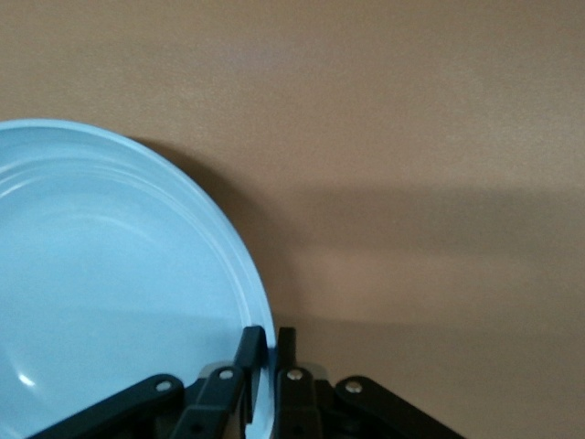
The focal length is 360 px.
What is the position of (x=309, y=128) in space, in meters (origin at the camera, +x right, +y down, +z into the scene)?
(0.006, -0.041, 0.157)

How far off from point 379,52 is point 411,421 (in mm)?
139

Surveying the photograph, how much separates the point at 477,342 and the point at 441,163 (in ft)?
0.295

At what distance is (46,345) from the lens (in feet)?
0.587

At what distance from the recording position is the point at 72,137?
0.140m

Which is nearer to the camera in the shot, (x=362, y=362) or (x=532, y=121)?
(x=532, y=121)

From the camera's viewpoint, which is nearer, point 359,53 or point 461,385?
point 359,53

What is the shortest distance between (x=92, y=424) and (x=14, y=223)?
0.116 m

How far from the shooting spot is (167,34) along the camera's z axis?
0.501 feet

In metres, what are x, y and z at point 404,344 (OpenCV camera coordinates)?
(0.054, 0.061, 0.173)

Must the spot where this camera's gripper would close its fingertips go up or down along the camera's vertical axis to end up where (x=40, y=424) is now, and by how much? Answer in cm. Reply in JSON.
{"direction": "down", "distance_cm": 4.6}

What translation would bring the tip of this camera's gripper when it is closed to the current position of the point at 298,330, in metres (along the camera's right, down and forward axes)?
(0.013, -0.006, 0.009)

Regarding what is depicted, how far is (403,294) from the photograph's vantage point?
6.65 inches

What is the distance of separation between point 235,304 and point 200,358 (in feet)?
0.119

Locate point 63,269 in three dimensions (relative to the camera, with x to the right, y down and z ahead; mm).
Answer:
(-112, 23, 170)

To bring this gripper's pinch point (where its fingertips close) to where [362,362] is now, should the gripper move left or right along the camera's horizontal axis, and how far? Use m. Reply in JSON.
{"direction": "right", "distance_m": 0.044}

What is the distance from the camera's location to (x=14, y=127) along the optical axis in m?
0.134

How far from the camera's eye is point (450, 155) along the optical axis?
0.518ft

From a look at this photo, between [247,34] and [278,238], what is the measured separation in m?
0.091

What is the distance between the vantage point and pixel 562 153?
156mm

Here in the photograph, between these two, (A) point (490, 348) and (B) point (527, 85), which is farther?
(A) point (490, 348)

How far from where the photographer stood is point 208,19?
5.96 inches

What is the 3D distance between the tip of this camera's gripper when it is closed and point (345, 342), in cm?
3.7

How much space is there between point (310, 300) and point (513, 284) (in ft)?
0.317

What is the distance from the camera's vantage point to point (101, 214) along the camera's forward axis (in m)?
0.162
